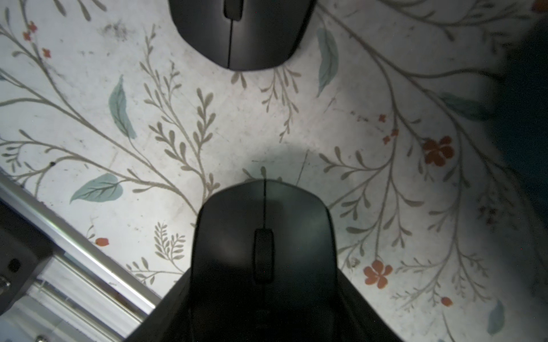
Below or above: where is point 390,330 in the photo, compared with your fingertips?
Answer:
Point 390,330 appears below the fingertips in the photo.
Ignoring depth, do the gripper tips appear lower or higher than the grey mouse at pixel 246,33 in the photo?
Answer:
The gripper tips are lower in the photo.
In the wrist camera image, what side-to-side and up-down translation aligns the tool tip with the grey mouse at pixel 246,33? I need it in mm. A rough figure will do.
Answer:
Move 8 millimeters left and 98 millimeters up.
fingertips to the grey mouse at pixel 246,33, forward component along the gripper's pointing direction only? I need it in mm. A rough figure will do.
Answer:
It's 23 millimeters.
